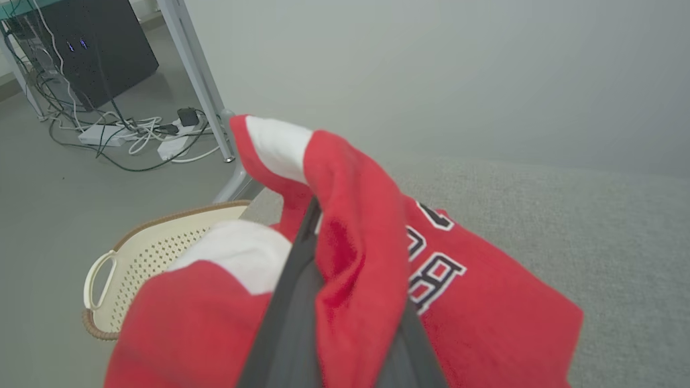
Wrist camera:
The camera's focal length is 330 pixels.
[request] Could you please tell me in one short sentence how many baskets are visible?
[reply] There is one basket.
[request] need distance the spot at x=94, y=38 to the cream perforated basket at x=141, y=252
[reply] Roughly 52.1 inches.
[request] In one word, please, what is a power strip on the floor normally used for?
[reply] Electricity
[request] For this image, determine the depth of the surface at x=129, y=153.
[reply] The surface at x=129, y=153 sits about 46.1 inches away.
[request] Of the two, the spot at x=94, y=38 and the cream perforated basket at x=141, y=252, which is closest to the camera?
[reply] Should be the cream perforated basket.
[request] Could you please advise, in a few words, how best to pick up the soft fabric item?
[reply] Pinch a fold gently.
